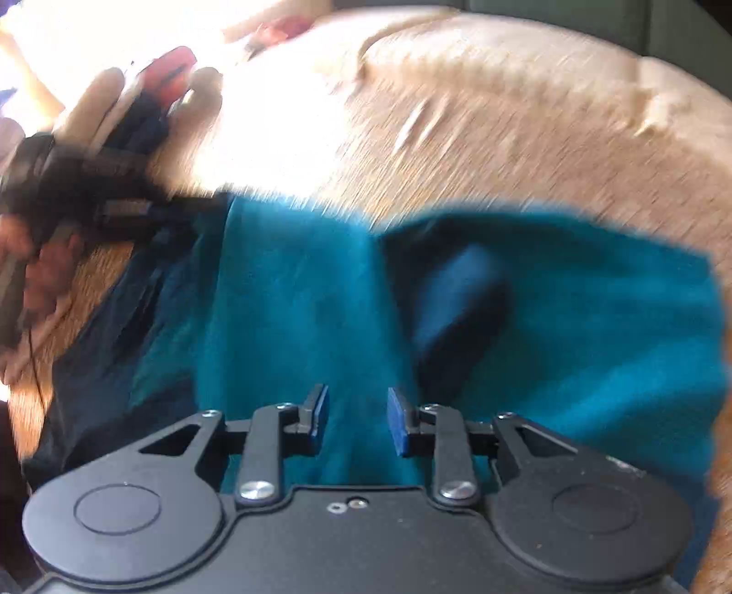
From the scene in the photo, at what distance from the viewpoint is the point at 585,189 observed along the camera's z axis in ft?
0.858

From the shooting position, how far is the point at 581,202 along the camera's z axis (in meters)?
0.253

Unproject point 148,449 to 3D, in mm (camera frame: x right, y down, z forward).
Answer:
(-53, 34, 67)

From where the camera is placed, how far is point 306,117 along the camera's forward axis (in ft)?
1.408

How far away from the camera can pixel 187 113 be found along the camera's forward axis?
0.532 m

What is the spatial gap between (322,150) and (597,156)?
12.83 inches

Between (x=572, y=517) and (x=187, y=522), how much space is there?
0.068 metres

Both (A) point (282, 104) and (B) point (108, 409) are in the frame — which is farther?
(A) point (282, 104)

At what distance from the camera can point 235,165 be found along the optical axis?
0.388m

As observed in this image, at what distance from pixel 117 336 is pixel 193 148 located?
36.2 cm

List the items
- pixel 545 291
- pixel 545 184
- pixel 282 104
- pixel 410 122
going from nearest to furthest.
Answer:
pixel 545 291 < pixel 545 184 < pixel 410 122 < pixel 282 104

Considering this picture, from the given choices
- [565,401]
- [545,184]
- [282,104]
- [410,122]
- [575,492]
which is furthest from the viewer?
[282,104]

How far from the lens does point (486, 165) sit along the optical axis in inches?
11.78

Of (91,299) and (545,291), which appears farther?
(91,299)

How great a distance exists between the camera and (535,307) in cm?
21.0

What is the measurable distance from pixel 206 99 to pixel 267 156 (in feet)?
1.115

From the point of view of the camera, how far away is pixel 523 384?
0.187 m

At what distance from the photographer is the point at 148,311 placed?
262mm

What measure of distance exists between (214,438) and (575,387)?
0.656 feet

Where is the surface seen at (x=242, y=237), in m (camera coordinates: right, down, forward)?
(-0.092, -0.059, 0.241)

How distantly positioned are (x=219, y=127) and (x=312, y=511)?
61.2cm

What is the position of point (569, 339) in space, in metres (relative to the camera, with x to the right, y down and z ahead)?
(0.137, 0.016, 0.194)
